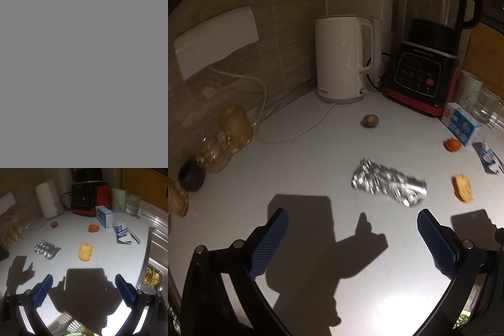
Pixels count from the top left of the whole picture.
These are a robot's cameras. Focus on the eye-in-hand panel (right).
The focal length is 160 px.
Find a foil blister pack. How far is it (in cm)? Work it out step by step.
Position in the image: (389, 185)
Edges: (353, 171), (425, 196)
Size in the image = √((425 - 353)² + (196 - 171)²) = 76 px
Physical size ≈ 12.5 cm
Depth = focal length · physical size / size in the image = 160 · 12.5 / 76 = 26.3 cm
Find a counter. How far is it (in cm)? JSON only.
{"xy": [308, 165], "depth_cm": 28.8}
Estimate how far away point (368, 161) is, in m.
0.290
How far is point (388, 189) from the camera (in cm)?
24.5
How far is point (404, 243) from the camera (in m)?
0.202
